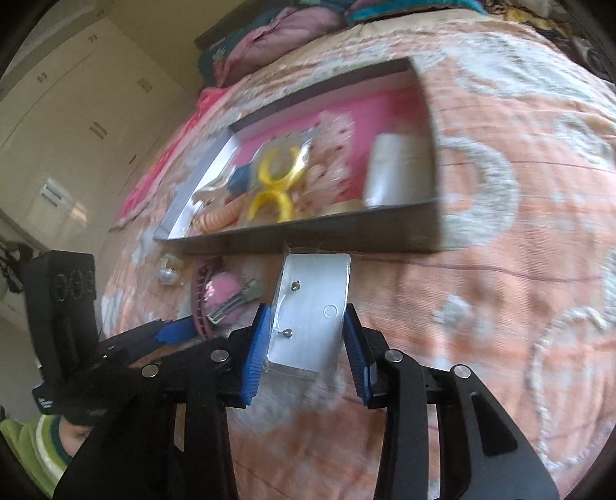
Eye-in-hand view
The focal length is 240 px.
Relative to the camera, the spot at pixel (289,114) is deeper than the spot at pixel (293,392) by 16.7 centimetres.
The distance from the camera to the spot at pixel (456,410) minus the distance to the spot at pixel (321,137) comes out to -11.0 centimetres.
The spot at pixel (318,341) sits 11.8 centimetres from the camera.
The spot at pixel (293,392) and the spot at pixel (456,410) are 9.7 centimetres apart.
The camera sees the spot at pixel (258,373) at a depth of 8.3 centimetres.
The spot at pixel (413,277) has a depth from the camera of 11.7 centimetres.
